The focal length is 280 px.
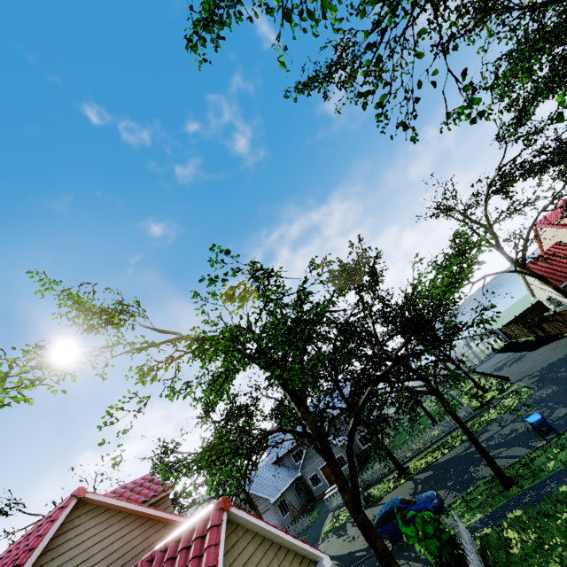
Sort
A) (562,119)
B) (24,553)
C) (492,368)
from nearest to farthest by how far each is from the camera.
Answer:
1. (562,119)
2. (24,553)
3. (492,368)

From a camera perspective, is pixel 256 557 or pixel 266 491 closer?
pixel 256 557

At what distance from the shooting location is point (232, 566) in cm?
711

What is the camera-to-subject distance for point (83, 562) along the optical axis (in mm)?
8836

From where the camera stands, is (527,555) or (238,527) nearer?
(238,527)

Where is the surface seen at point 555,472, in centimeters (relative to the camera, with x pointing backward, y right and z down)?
(-1177, 1127, 785)

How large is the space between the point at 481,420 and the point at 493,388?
21.8ft

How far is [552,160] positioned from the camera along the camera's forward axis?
2348cm

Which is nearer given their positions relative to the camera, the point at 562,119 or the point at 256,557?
the point at 562,119

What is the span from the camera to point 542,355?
2625cm

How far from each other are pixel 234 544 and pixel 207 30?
38.7 ft

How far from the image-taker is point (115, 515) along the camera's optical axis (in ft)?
33.9

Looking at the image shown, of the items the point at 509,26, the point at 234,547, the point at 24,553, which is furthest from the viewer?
the point at 509,26

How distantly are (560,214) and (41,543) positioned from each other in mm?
44666

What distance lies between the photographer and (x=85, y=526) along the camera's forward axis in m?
9.45

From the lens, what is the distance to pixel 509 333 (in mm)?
40094

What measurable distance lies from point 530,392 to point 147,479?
25.4m

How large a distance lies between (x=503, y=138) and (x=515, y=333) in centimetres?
2775

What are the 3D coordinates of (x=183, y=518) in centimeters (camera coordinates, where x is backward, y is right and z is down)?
(-1189, -418, 987)

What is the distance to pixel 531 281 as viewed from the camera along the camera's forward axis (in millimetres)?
32719

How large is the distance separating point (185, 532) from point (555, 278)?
38.3m

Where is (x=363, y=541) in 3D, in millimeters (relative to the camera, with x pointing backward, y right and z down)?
(-17766, 5024, 16183)

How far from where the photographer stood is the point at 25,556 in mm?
7867
